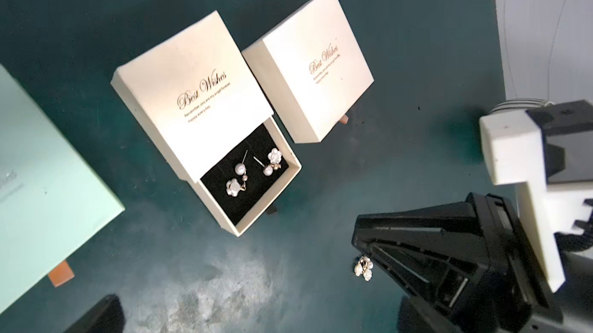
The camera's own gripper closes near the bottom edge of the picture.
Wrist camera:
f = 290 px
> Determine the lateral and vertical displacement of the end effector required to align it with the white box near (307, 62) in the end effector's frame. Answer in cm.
right: 3.6, then up: 4.5
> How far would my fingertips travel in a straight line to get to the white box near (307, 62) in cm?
18.7
